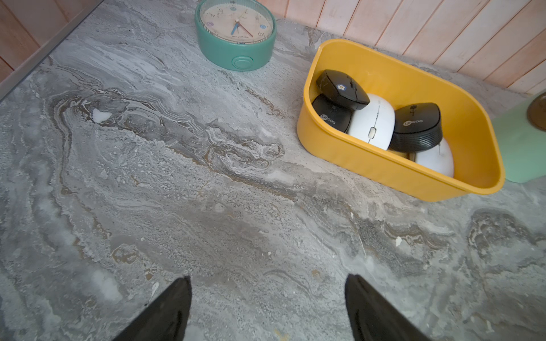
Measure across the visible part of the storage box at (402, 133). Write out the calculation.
Physical span ≈ 16.5 cm
Opposite edges: (382, 183), (428, 73)
Span in pixels = √((428 − 382)² + (183 − 73)²) = 119 px
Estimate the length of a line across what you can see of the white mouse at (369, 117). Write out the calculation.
Physical span ≈ 5.5 cm
Opposite edges: (354, 111), (393, 128)
Span in pixels = √((393 − 354)² + (128 − 111)²) = 43 px
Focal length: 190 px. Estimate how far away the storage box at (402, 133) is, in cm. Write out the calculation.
Distance = focal length × physical span ÷ span in pixels = 190 × 16.5 ÷ 119 = 26.3 cm
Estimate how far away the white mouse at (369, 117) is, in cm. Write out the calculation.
Distance = focal length × physical span ÷ span in pixels = 190 × 5.5 ÷ 43 = 24.3 cm
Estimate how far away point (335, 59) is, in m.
0.28
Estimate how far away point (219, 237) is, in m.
0.20
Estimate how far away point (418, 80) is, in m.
0.27
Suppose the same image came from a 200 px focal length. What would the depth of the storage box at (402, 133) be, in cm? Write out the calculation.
Distance = focal length × physical span ÷ span in pixels = 200 × 16.5 ÷ 119 = 27.7 cm
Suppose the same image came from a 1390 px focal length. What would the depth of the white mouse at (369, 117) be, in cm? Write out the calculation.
Distance = focal length × physical span ÷ span in pixels = 1390 × 5.5 ÷ 43 = 177.8 cm
